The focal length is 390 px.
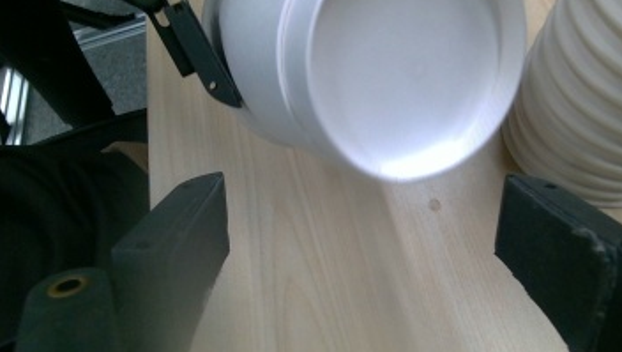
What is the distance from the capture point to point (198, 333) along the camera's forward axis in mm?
187

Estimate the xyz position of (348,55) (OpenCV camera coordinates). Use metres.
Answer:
(0.009, -0.027, 0.087)

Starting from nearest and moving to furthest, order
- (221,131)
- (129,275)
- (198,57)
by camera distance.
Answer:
(129,275) → (198,57) → (221,131)

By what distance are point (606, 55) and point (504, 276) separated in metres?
0.103

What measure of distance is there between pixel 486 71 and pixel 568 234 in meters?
0.046

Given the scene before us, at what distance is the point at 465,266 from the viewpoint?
0.591 feet

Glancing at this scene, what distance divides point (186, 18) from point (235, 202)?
0.110 meters

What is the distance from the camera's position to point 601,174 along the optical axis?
0.514ft

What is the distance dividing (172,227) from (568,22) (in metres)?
0.150

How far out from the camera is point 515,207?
0.090m

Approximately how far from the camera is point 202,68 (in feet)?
0.427

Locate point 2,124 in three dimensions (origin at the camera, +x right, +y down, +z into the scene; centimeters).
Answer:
(-77.5, -12.9, 99.4)

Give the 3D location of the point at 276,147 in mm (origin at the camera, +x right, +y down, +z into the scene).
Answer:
(-20, -16, 224)

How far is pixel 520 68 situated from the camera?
0.098 metres

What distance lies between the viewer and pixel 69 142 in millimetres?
430

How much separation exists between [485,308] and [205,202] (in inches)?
5.68

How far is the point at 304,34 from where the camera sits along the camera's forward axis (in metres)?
0.083

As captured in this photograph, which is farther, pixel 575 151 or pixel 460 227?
pixel 460 227

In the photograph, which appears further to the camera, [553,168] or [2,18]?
[2,18]

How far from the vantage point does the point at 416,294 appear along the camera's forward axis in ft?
0.585

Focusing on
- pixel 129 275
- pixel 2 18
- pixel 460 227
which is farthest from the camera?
pixel 2 18

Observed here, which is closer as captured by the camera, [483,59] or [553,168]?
[483,59]

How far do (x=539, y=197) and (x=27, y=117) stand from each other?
125.5 cm
